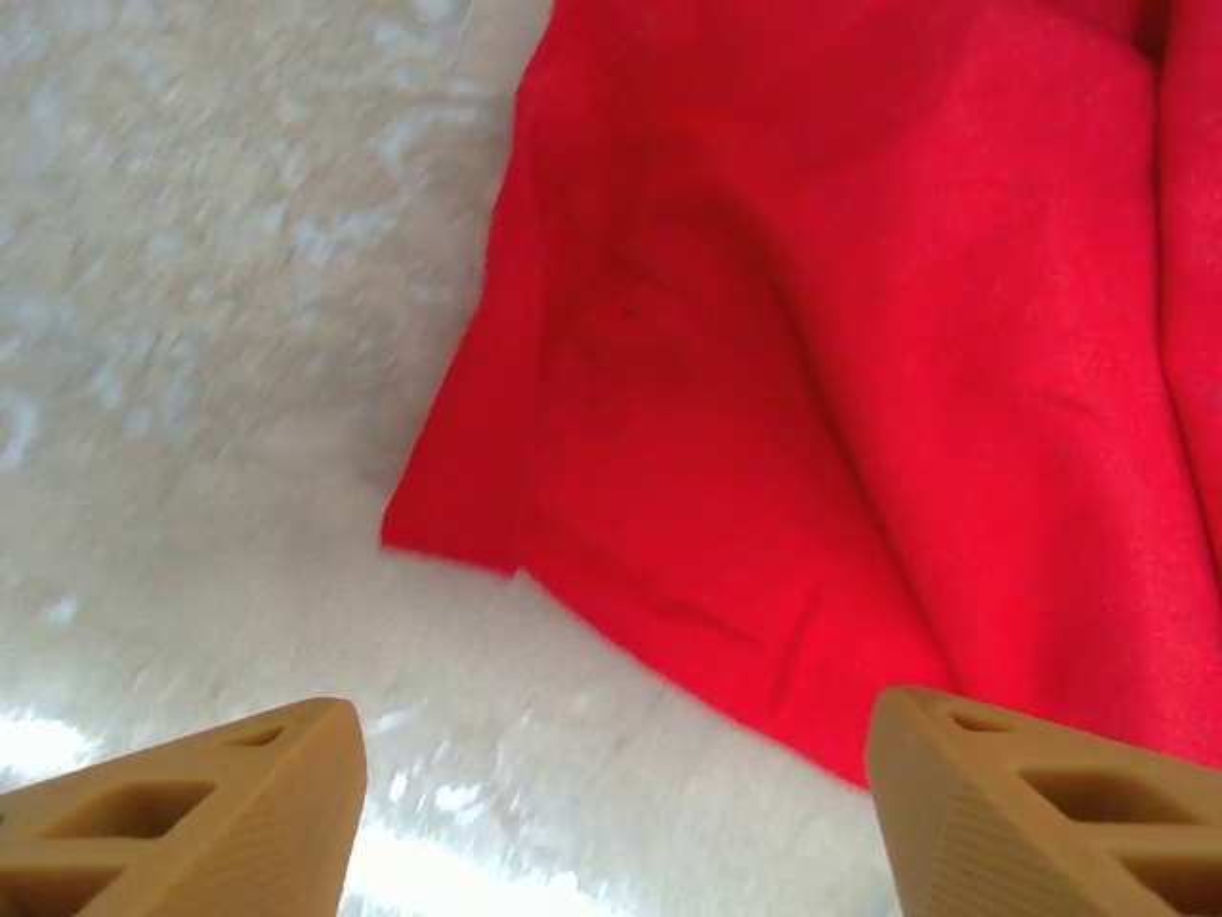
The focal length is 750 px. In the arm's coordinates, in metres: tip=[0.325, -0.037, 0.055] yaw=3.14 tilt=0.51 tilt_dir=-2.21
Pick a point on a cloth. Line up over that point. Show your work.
Cloth: at (430, 526)
Where the gripper would land: (538, 637)
Error right in the image ≈ -0.019 m
Error up in the image ≈ 0.021 m
Image right, in the arm's axes = (cos(yaw), sin(yaw)) = (cos(3.14), sin(3.14)) = (-1.000, 0.002)
Image up, in the arm's axes = (-sin(yaw), cos(yaw)) = (-0.002, -1.000)
Move = error right × image right + error up × image up = -0.019 × (-1.000, 0.002) + 0.021 × (-0.002, -1.000) = (0.019, -0.021) m
Goal = tip + move = (0.325, -0.037) + (0.019, -0.021) = (0.344, -0.058) m
Length of the move = √(0.019² + (-0.021)²) = 0.028 m
Lined up to begin with (within 0.02 m)? 0.028 ≥ 0.02, so no
